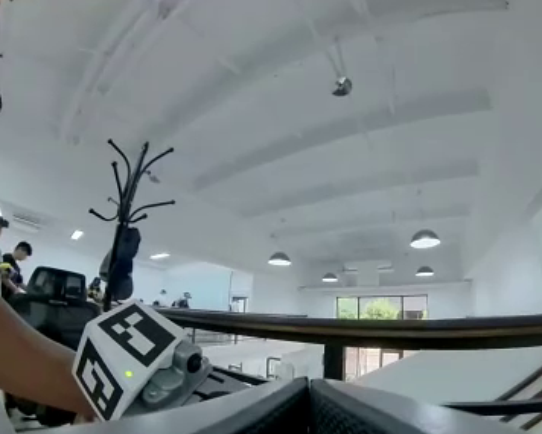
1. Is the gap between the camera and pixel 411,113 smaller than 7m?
Yes
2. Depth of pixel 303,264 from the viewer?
The camera is separated from pixel 303,264 by 7.29m.
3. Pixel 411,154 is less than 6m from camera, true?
Yes
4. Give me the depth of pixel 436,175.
The estimated depth of pixel 436,175 from the camera is 3.87m.
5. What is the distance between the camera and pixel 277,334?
The distance from the camera to pixel 277,334 comes out to 0.72m.
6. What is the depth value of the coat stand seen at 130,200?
In camera coordinates, the coat stand seen at 130,200 has a depth of 1.05m.
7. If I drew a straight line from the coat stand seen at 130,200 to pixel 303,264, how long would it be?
Pixel 303,264 lies at a distance from the coat stand seen at 130,200 of about 6.67m.
